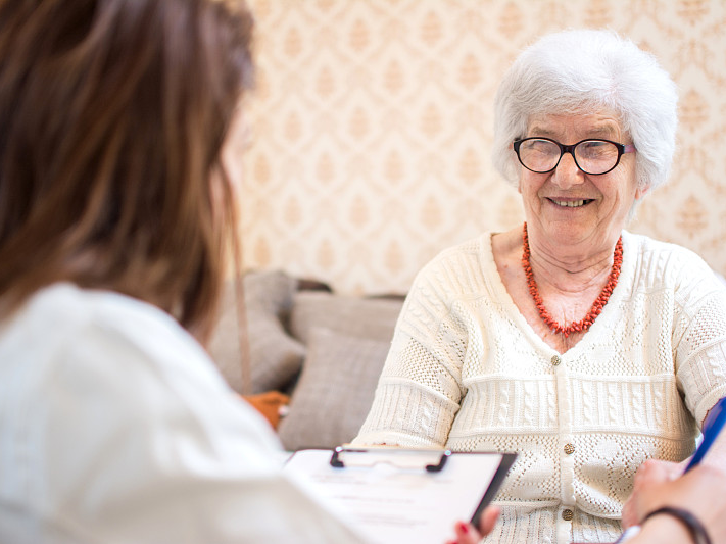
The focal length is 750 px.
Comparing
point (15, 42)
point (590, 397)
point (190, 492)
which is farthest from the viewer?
point (590, 397)

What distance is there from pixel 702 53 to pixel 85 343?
2493 millimetres

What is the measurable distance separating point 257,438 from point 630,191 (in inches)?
45.1

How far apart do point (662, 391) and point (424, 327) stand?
45 centimetres

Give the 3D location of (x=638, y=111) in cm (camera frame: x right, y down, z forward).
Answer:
(54, -31, 144)

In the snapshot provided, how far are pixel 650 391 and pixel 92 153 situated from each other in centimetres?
110

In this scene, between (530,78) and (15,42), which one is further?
(530,78)

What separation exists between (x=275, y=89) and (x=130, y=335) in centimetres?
260

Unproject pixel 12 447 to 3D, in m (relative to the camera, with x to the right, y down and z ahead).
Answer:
(-0.25, 0.12, 0.53)

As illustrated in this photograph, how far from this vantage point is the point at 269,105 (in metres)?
3.03

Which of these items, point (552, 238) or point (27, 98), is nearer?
point (27, 98)

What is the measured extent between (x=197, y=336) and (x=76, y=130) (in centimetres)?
24

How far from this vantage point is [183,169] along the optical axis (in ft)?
2.11

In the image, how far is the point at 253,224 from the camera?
3.11 metres

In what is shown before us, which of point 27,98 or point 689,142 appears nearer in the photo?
point 27,98

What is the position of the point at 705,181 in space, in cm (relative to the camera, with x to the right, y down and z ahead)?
(116, -31, 251)

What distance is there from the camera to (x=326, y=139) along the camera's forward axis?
296cm

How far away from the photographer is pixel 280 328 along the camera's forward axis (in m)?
2.68

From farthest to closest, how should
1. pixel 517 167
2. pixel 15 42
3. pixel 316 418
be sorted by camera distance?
pixel 316 418 > pixel 517 167 > pixel 15 42

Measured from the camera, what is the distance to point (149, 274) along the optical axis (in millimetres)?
636

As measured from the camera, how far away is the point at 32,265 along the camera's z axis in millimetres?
597

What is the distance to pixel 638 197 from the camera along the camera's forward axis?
157 centimetres

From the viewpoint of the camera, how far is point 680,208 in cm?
254
